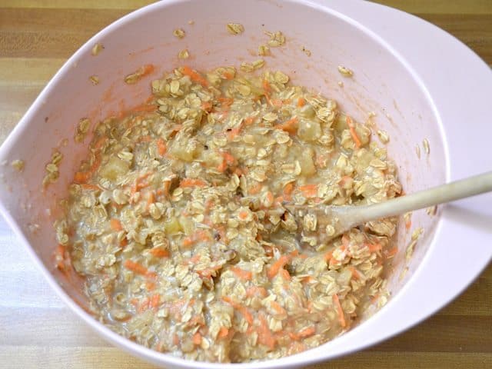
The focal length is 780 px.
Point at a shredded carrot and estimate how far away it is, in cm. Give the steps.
Location: (339, 310)
Endpoints: (334, 294), (344, 327)
Span in the image = sqrt((344 - 334)**2 + (327 - 294)**2) = 34 px
Physical span ~ 1.9 cm
Depth = focal length * physical span / span in the image = 780 * 1.9 / 34 = 43.6 cm
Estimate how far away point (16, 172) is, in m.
0.422
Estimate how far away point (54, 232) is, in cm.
44.6
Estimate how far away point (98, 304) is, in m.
0.441
